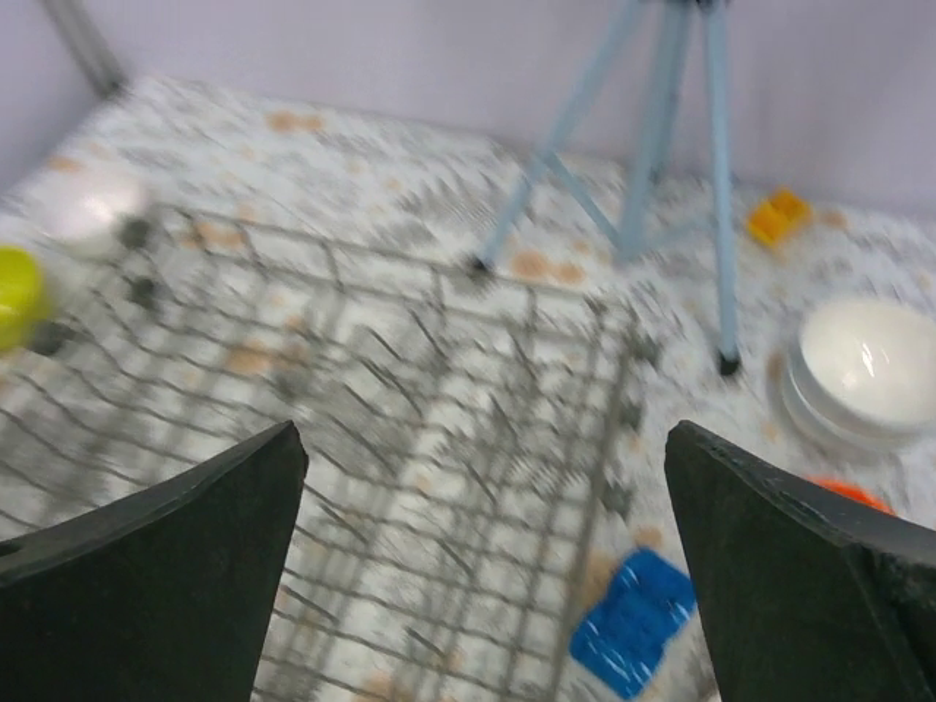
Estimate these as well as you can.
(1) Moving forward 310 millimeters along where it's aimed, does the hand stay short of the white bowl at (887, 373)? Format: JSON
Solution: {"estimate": false}
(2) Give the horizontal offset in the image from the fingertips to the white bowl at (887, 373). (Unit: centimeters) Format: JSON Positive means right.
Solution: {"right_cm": 30.1}
